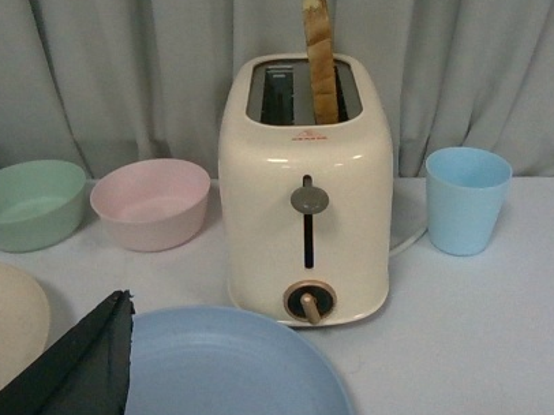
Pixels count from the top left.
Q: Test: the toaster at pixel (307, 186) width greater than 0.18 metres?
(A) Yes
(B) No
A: (B)
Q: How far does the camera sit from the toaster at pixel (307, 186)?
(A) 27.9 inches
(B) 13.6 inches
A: (B)
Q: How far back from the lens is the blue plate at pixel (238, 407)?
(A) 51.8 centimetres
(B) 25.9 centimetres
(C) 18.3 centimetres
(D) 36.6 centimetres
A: (D)
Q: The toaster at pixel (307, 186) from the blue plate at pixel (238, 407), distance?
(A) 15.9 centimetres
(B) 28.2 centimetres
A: (A)
